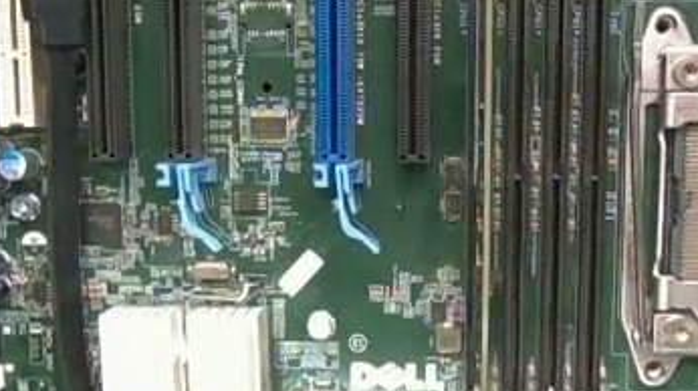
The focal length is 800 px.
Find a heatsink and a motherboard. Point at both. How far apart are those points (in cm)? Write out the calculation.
Heatsink: pixel (182, 369), depth ≈ 21.7 cm
Motherboard: pixel (509, 89), depth ≈ 21.2 cm
Offset in the image plane ≈ 11.7 cm
Depth offset = 21.7 - 21.2 = 0.5 cm
Straight-line distance = sqrt(offset in the image plane^2 + depth offset^2) = sqrt(11.7^2 + 0.5^2) = 11.7 cm
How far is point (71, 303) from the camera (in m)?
0.216
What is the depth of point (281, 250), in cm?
22.0
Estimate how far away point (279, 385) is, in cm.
22.4
